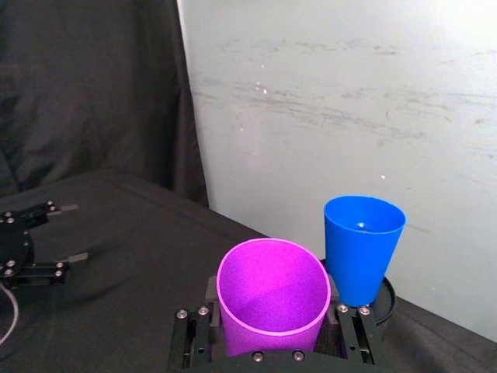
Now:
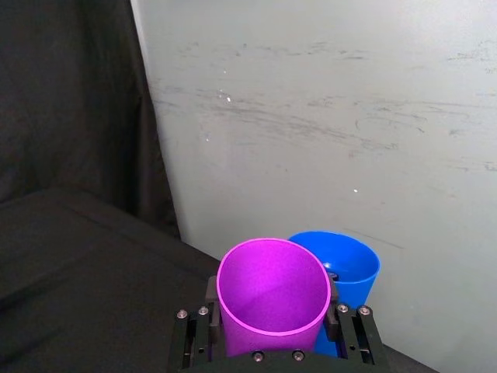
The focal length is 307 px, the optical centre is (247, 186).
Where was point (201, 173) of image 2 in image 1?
[234, 161]
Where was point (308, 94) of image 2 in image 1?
[342, 86]
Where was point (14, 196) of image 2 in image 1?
[71, 174]
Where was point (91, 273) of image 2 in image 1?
[148, 237]
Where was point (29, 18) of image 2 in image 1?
[93, 16]
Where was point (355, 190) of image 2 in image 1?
[382, 176]
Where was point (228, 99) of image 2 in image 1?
[265, 91]
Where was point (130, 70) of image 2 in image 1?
[173, 63]
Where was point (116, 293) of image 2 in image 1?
[172, 253]
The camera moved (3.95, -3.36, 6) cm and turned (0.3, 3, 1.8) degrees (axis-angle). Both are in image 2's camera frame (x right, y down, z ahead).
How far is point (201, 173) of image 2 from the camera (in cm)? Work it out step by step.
Same point in image 1: (234, 161)
Lens distortion: small
With the camera's turn undone = (234, 161) rotated by (-0.3, -3, -1.8) degrees = (217, 163)
Parallax in x = 217 − 201 = 16 px
Pixels from centre = 217 − 247 = -30 px
Depth = (focal length × move right − pixels from centre × move ahead) / parallax = (307 × 3.95 − (-30) × 6) / 16 = (1212.65 − (-180)) / 16 = 1392.65 / 16 = 87.0 cm
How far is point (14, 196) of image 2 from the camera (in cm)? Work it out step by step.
Same point in image 1: (71, 174)
Lens distortion: small
With the camera's turn undone = (71, 174) rotated by (-0.3, -3, -1.8) degrees = (49, 181)
Parallax in x = 49 − 14 = 35 px
Pixels from centre = 49 − 247 = -198 px
Depth = (focal length × move right − pixels from centre × move ahead) / parallax = (307 × 3.95 − (-198) × 6) / 35 = (1212.65 − (-1188)) / 35 = 2400.65 / 35 = 68.6 cm
